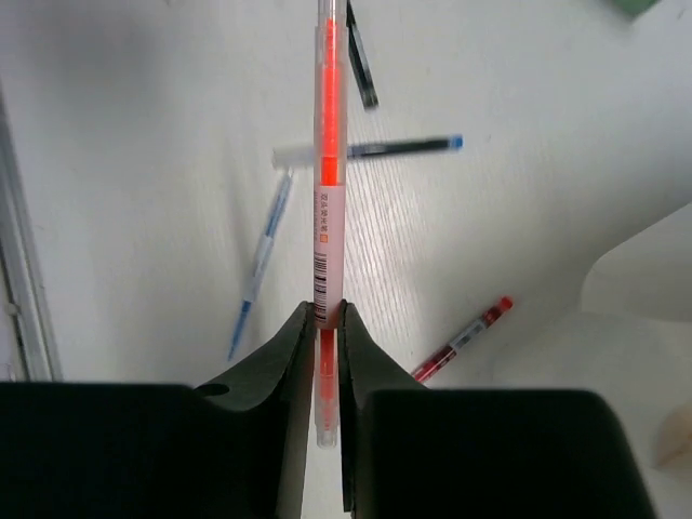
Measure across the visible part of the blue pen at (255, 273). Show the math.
True size ~ 14.5 cm
Endpoints: (228, 359), (290, 170)
Size in pixels = sqrt((290 - 228)**2 + (359 - 170)**2) = 199 px
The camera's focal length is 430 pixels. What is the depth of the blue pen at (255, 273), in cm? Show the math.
Distance = focal length * true size / size in pixels = 430 * 14.5 / 199 = 31.3 cm
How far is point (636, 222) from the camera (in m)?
0.341
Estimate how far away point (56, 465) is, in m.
0.030
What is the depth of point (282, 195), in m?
0.311
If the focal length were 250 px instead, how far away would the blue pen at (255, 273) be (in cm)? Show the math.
Distance = focal length * true size / size in pixels = 250 * 14.5 / 199 = 18.2 cm
